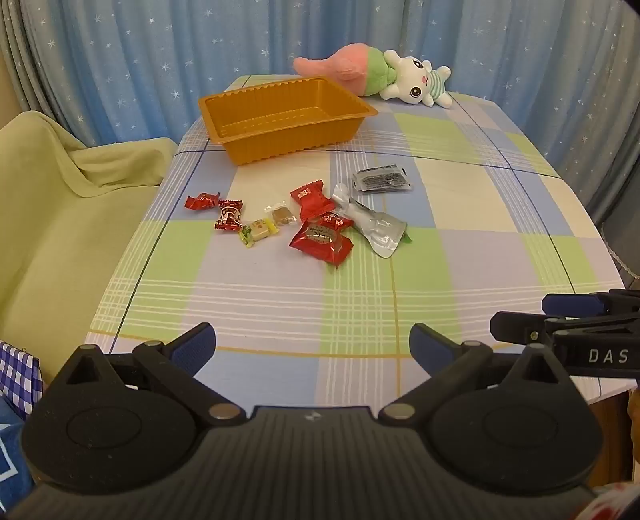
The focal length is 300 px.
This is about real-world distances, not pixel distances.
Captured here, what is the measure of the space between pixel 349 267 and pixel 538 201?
40.0cm

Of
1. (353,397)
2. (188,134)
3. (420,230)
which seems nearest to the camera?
(353,397)

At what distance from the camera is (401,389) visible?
25.2cm

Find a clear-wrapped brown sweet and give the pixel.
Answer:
(282, 215)

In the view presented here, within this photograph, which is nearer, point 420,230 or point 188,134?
point 420,230

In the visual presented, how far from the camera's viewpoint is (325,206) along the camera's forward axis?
0.377m

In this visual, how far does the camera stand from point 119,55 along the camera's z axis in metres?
0.722

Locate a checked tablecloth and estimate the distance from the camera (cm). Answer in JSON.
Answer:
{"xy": [460, 192], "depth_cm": 43.3}

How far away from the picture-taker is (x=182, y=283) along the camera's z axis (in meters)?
0.322

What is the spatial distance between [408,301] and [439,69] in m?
0.638

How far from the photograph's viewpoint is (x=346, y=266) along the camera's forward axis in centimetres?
34.3

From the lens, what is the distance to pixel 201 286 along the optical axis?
32.2 centimetres

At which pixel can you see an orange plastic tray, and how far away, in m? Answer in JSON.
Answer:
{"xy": [362, 110], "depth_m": 0.473}

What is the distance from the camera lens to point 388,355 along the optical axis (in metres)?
0.275

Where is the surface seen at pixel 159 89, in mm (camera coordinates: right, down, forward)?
(-531, -568, 819)

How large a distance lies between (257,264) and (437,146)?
415 millimetres

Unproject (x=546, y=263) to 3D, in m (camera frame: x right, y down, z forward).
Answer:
(0.346, 0.014, 0.344)

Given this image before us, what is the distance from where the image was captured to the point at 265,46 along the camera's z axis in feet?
2.397

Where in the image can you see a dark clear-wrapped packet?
(382, 180)

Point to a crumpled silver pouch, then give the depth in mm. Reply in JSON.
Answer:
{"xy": [374, 228], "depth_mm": 356}

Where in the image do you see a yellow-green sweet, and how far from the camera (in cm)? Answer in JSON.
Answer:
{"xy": [258, 230], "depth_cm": 35.9}

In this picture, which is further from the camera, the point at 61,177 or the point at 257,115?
the point at 61,177

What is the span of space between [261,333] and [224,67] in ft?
2.880
